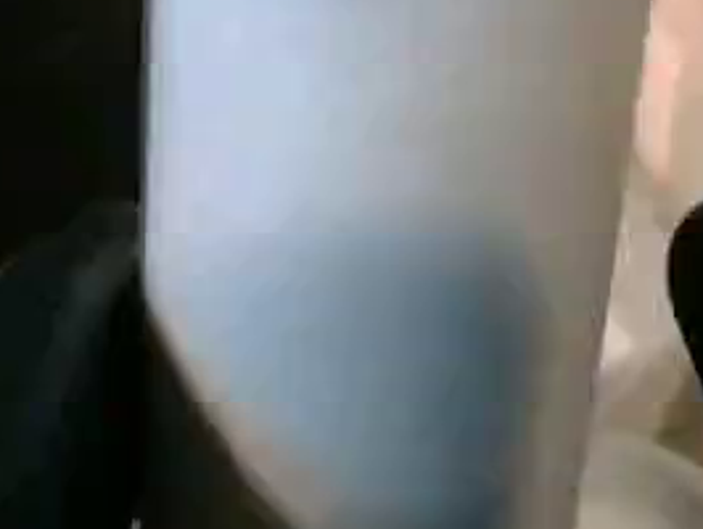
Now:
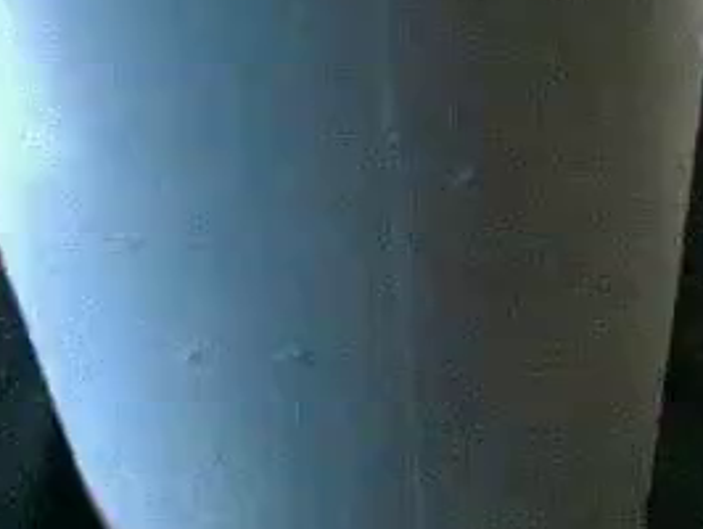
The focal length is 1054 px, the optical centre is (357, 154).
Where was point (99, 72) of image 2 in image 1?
moved
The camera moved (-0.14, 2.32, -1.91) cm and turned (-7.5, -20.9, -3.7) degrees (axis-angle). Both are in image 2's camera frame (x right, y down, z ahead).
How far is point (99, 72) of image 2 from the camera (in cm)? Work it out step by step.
In image 1: it moved, so can't triangulate
Depth by eye: about 4.8 cm
